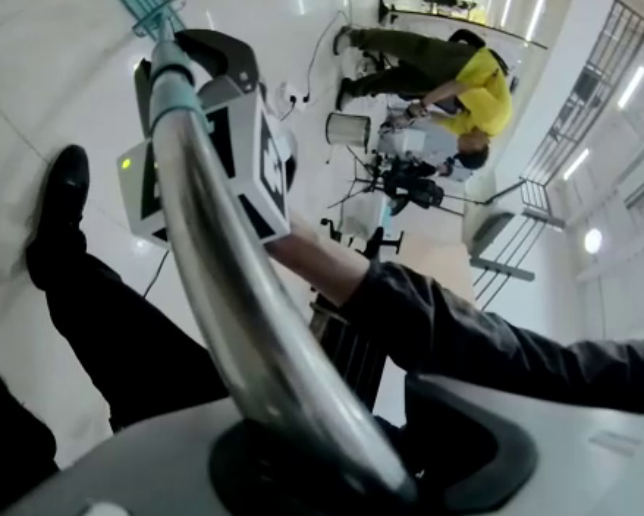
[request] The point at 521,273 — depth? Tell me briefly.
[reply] Somewhere near 2.60 meters.
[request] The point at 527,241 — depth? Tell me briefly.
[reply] Somewhere near 2.89 meters.
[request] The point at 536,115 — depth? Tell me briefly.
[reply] Somewhere near 2.21 meters.
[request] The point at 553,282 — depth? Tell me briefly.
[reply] Somewhere near 2.61 meters.
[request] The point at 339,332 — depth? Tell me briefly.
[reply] Somewhere near 2.28 meters.
